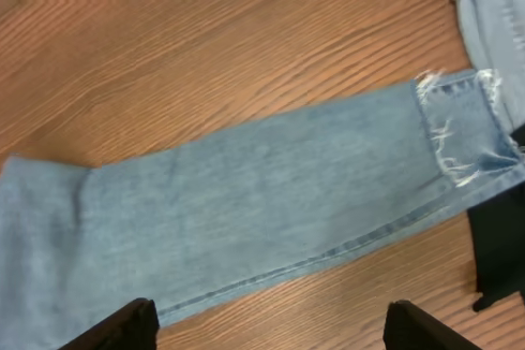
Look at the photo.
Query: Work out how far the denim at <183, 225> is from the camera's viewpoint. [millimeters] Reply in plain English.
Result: Close to 405 mm.
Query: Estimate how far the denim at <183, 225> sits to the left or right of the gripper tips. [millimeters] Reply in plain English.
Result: It's 102 mm to the left.
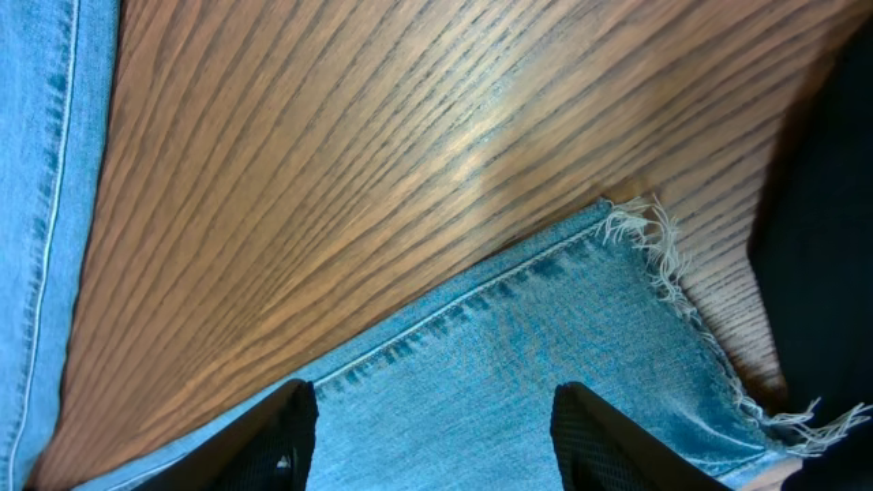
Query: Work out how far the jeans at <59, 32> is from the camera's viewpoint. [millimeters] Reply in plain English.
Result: Close to 207 mm.
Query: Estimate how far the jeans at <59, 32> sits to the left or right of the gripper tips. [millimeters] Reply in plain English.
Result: It's 177 mm to the left.
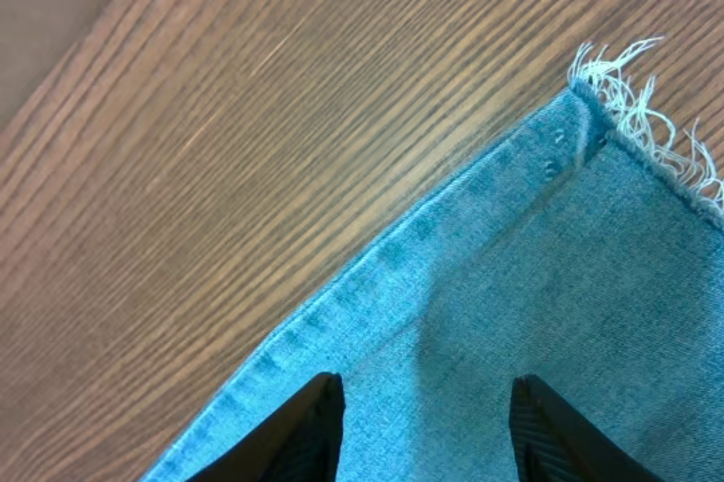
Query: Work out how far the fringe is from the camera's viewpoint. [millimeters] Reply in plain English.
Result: Close to 149 mm.
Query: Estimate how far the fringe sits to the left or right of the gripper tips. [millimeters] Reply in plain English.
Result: It's 92 mm to the right.
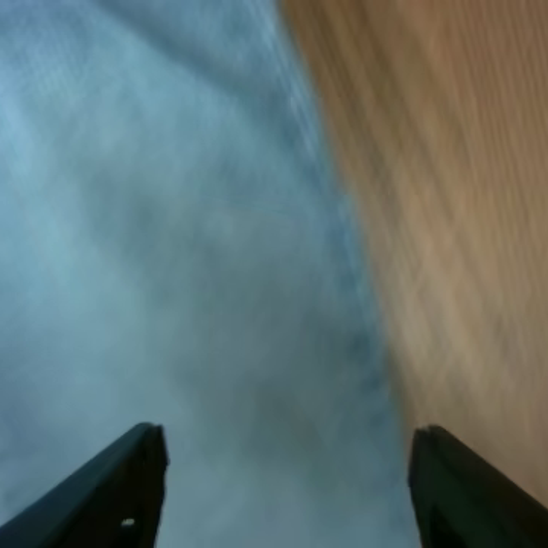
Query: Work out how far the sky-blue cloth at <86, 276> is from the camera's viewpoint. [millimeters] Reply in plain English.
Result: Close to 237 mm.
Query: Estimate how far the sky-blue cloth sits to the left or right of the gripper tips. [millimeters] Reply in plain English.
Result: It's 97 mm to the left.
